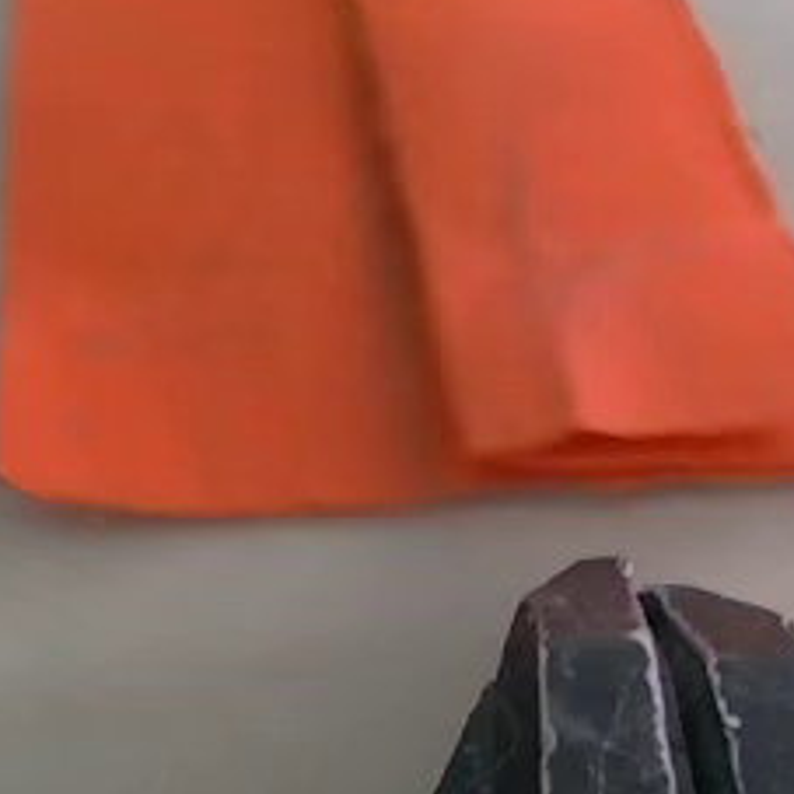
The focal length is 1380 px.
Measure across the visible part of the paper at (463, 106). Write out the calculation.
True size ≈ 7.5 cm
Endpoints: (4, 143), (729, 86)
Size in pixels = √((729 − 4)² + (143 − 86)²) = 727 px
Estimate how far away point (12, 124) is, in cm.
13.4
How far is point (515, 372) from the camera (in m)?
0.119
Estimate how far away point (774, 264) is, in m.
0.132
